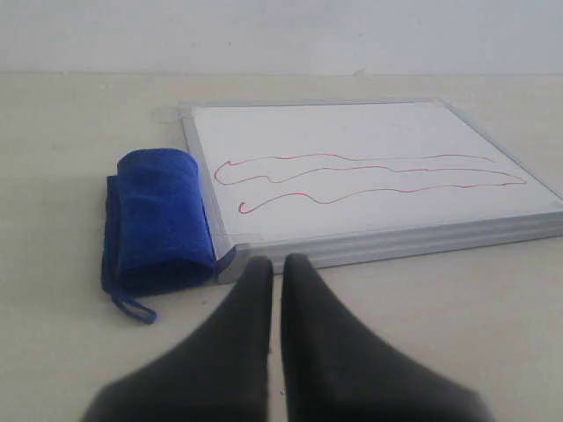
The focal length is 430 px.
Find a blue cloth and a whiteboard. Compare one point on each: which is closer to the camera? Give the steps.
Blue cloth: at (157, 243), depth: about 31.6 cm
Whiteboard: at (297, 171), depth: about 47.7 cm
Depths: 31.6 < 47.7
Closer to the camera: blue cloth
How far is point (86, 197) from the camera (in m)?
0.407
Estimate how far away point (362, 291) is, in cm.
34.8
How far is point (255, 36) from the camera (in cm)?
66.3
